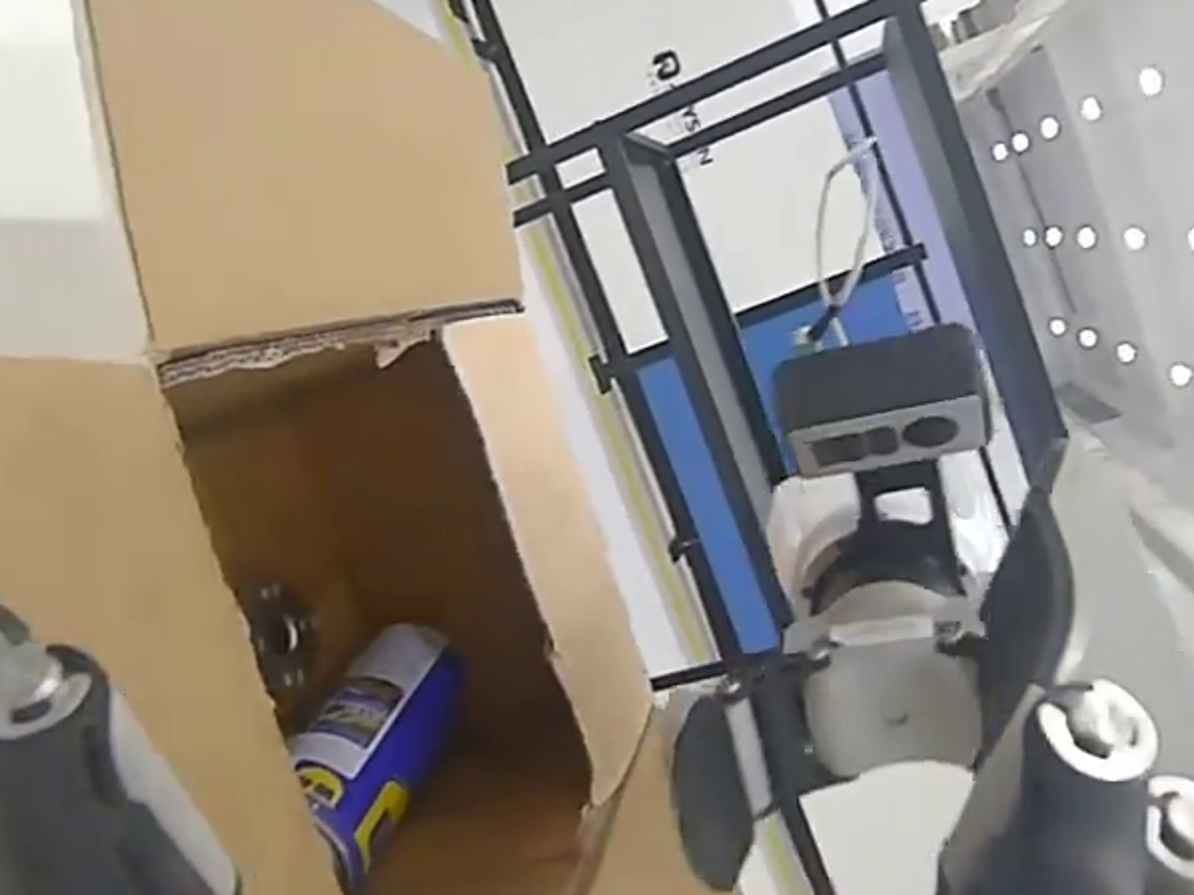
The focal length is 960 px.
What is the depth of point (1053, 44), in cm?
560.6
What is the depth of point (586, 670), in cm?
45.8
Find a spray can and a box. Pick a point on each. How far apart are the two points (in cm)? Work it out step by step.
Spray can: at (384, 724), depth: about 47.1 cm
Box: at (340, 408), depth: about 56.7 cm
Difference in the image plane: about 16.3 cm
Depth difference = 56.7 - 47.1 = 9.6 cm
Total distance = sqrt(difference in the image plane^2 + depth difference^2) = sqrt(16.3^2 + 9.6^2) = 18.9 cm
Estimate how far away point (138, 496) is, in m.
0.24
